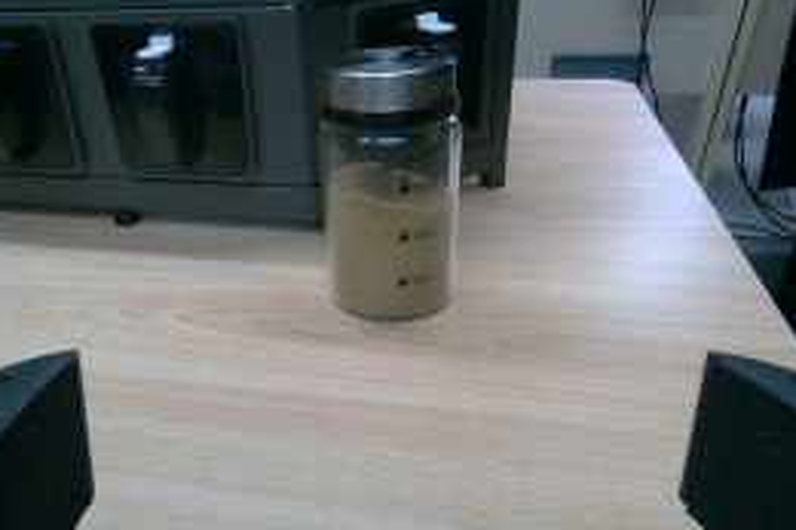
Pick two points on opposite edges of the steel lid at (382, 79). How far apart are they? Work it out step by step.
Physical size ≈ 4.8 cm
Endpoints: (322, 79), (454, 79)
Size in pixels = 454 - 322 = 132 px
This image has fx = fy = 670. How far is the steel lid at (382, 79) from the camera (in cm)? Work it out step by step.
Distance = focal length * physical size / size in pixels = 670 * 4.8 / 132 = 24.4 cm
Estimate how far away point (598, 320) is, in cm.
27.7
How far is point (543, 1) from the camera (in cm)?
151.0
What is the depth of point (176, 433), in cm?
23.1
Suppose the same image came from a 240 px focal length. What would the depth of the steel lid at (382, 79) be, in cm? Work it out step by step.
Distance = focal length * physical size / size in pixels = 240 * 4.8 / 132 = 8.7 cm
